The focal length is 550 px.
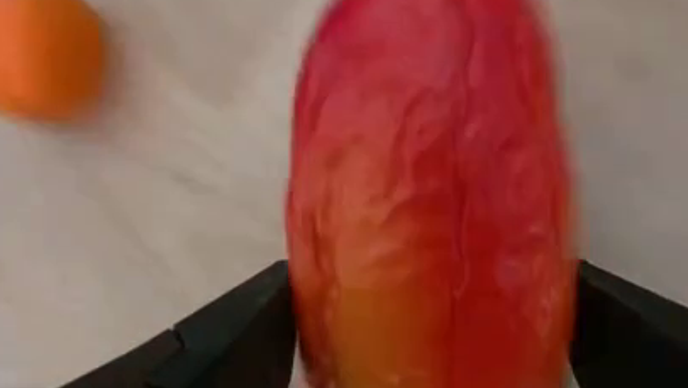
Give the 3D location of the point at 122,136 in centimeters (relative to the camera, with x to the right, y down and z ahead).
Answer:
(-6.5, -1.7, 16.5)

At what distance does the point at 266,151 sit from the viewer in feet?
0.495

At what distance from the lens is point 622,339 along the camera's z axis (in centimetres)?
7.9

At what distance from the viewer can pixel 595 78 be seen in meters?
0.128

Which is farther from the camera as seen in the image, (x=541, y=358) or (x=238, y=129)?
(x=238, y=129)

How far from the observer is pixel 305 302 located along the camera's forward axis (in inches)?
3.51

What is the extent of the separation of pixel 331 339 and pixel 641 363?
0.149 ft

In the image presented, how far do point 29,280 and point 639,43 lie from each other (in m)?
0.182

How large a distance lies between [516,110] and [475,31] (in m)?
0.013

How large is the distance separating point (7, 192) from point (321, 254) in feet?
0.444

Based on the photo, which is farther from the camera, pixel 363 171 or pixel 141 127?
pixel 141 127

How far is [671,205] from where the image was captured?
0.121 metres

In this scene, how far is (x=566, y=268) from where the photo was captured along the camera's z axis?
82 mm

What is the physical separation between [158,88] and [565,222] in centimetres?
12.4

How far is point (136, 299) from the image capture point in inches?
6.25

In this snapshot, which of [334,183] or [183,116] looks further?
[183,116]

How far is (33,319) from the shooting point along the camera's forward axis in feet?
0.551

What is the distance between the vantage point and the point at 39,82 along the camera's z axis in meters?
0.156

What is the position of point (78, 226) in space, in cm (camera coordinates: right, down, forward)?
(-7.9, 1.0, 16.6)

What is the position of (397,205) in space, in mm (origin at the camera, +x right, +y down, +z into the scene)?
(8, 2, 79)
